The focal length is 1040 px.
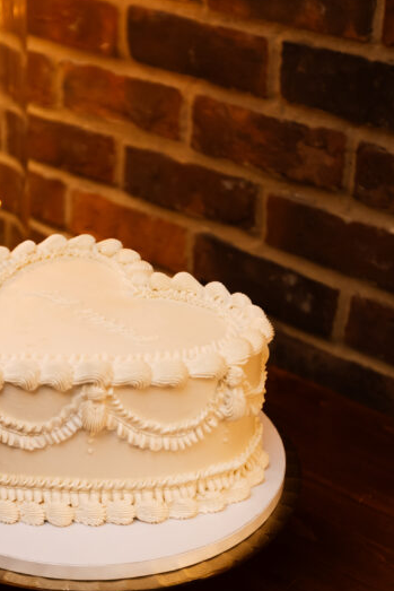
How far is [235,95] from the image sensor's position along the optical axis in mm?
1277

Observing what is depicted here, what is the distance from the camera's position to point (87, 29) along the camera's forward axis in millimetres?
1420

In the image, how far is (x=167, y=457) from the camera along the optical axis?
2.77 feet

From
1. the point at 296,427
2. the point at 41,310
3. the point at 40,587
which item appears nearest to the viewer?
the point at 40,587

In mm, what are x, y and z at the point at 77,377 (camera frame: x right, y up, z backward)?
(-93, -64, -802)

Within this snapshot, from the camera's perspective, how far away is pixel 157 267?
1449 mm

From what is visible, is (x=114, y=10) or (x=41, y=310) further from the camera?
(x=114, y=10)

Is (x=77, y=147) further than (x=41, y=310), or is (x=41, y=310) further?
(x=77, y=147)

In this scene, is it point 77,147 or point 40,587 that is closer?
point 40,587

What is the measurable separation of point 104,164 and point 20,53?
0.26 meters

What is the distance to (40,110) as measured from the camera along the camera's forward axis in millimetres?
1525

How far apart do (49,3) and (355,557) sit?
0.87 metres

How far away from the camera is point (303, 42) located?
3.91ft

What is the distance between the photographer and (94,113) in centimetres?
145

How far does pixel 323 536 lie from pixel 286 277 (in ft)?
1.30

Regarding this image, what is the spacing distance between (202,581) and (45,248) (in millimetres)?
354

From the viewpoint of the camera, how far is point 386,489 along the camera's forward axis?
1.07 meters

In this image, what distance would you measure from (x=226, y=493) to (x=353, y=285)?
17.3 inches

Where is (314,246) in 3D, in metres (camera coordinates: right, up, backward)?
(0.14, 0.06, -1.26)

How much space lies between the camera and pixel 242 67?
1.26 meters

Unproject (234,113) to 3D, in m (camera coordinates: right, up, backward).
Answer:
(0.04, 0.22, -1.28)

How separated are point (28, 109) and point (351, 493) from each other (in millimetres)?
781

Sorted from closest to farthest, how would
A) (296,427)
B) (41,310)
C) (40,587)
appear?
(40,587)
(41,310)
(296,427)
